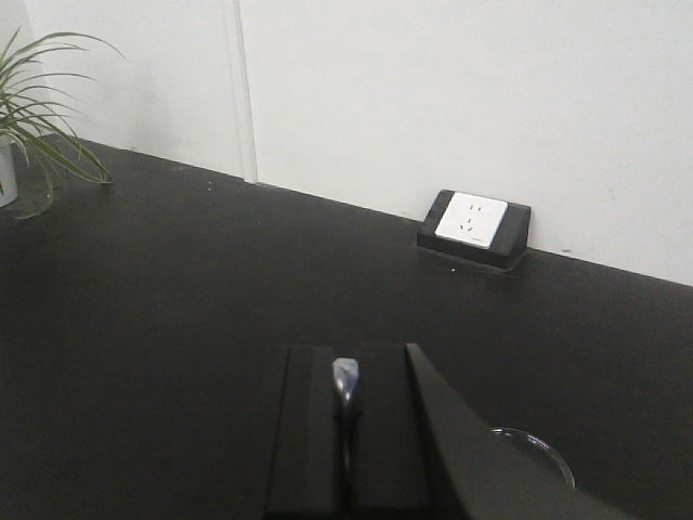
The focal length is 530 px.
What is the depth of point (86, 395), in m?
0.554
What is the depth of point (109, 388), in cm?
56.3
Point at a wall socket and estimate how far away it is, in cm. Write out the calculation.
Pixel: (470, 221)
Edges: (444, 212), (499, 226)
Apparent span = sqrt((499 - 444)^2 + (226 - 212)^2) = 57 px
Actual span ≈ 8.5 cm
Depth = focal length * actual span / apparent span = 530 * 8.5 / 57 = 79.0 cm
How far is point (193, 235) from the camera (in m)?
0.895
